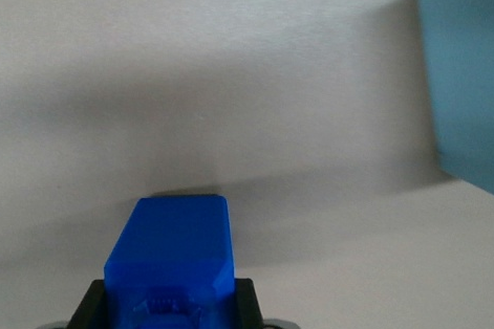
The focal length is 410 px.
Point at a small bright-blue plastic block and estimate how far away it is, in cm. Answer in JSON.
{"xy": [169, 267], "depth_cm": 13.9}
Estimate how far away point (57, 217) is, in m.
0.219
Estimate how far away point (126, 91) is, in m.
0.203
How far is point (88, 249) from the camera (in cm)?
22.3
